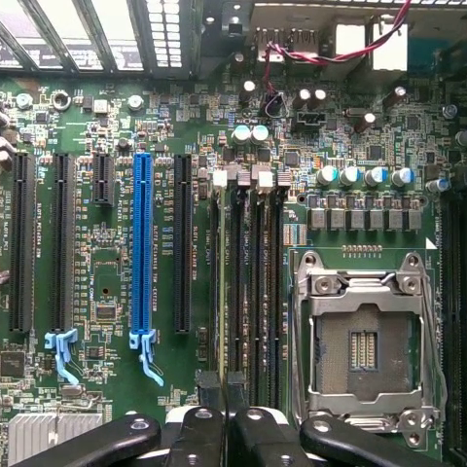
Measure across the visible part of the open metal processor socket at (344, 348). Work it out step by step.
Real size ~ 7.7 cm
Opposite edges: (293, 348), (436, 349)
Size in the image = sqrt((436 - 293)**2 + (349 - 348)**2) = 143 px
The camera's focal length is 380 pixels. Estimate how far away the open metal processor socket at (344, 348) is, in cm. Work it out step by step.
Depth = focal length * real size / size in the image = 380 * 7.7 / 143 = 20.5 cm
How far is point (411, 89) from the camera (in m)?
0.210
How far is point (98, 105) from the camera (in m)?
0.203
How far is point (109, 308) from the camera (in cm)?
20.0
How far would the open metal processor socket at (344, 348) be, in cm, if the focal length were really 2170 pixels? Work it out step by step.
Depth = focal length * real size / size in the image = 2170 * 7.7 / 143 = 116.8 cm
